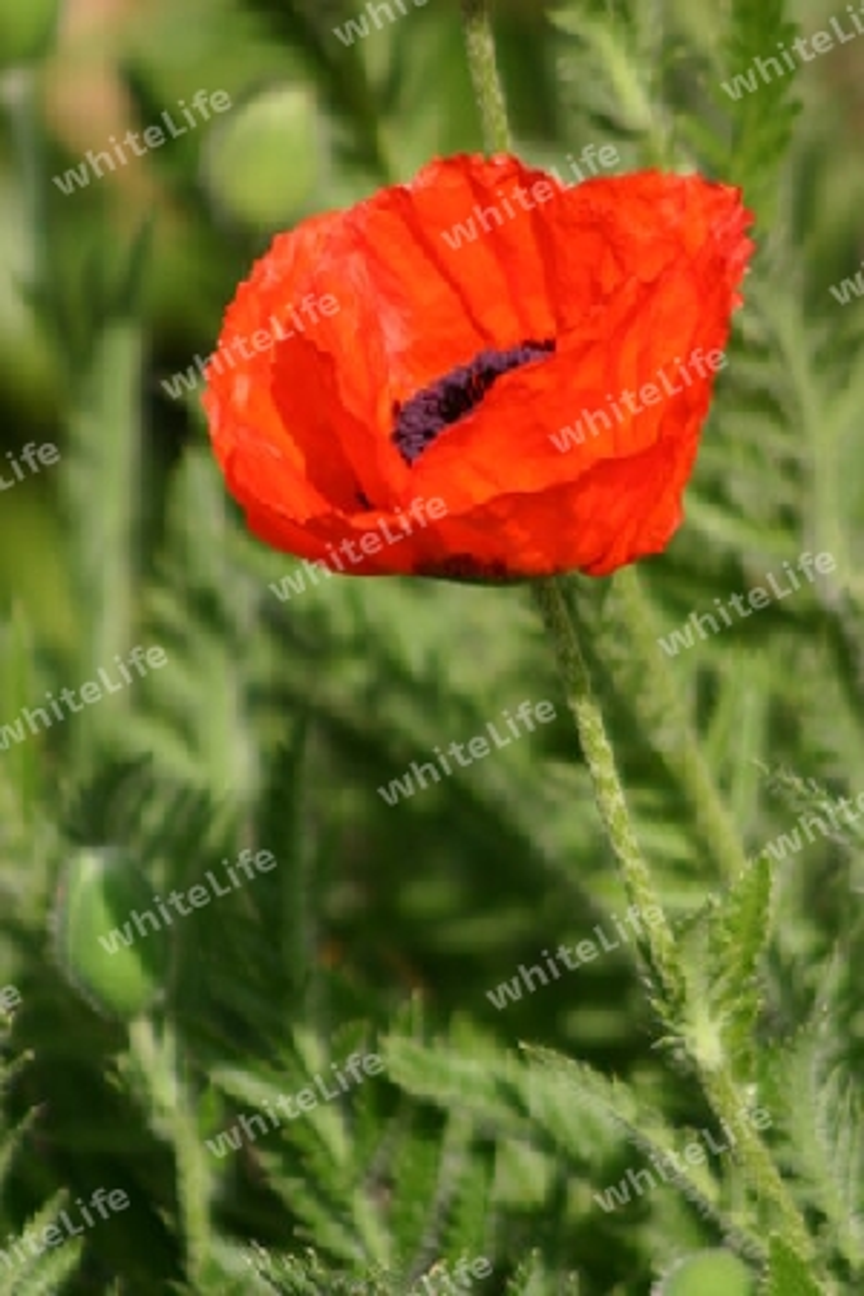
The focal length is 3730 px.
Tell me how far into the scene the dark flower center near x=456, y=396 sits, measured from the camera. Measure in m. The dark flower center near x=456, y=396 sits about 0.737 m away.
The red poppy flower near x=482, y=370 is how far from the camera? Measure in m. Estimated at 0.735 m.
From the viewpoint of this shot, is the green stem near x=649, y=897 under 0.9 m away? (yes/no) Yes.
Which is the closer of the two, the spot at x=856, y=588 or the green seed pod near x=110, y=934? The green seed pod near x=110, y=934, it seems.
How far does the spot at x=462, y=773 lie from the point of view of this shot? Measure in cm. Roughly 94.4 cm.
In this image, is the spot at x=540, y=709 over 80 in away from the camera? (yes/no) No.
